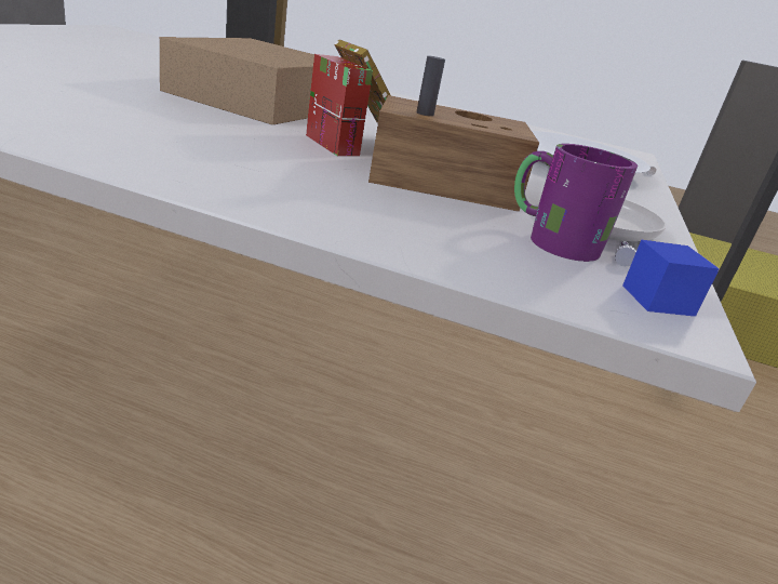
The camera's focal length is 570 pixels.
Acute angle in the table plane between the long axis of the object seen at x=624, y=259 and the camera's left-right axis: 72 degrees
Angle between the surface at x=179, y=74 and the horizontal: 90 degrees
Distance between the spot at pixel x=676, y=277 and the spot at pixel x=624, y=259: 9 cm
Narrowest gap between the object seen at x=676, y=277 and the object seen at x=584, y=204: 4 cm
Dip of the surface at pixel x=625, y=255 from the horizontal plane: 90 degrees
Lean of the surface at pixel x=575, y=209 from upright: 1 degree
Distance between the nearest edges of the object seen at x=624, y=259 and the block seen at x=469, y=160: 11 cm
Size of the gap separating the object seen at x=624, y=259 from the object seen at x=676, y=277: 4 cm
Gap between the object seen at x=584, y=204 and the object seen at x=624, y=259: 1 cm
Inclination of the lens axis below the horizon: 28 degrees
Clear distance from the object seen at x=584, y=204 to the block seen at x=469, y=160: 4 cm
